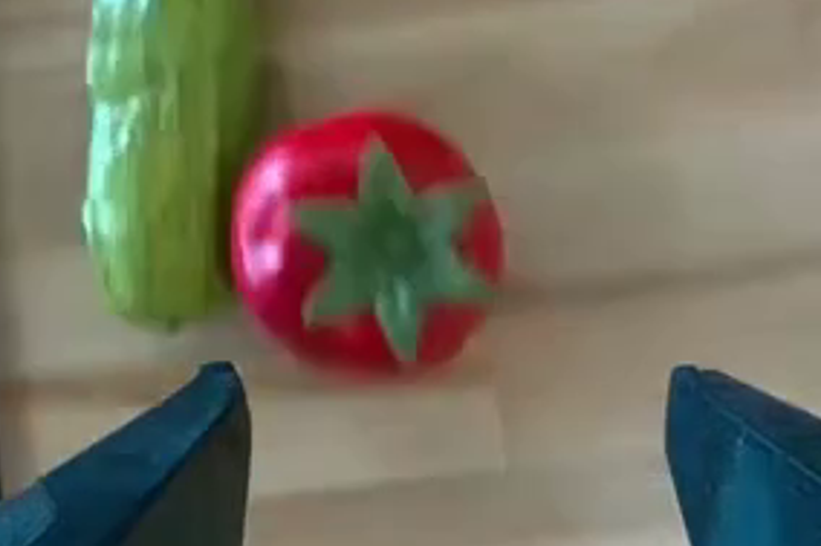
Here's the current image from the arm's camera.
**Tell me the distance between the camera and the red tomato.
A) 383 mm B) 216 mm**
B

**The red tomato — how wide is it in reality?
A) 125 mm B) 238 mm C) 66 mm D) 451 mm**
C

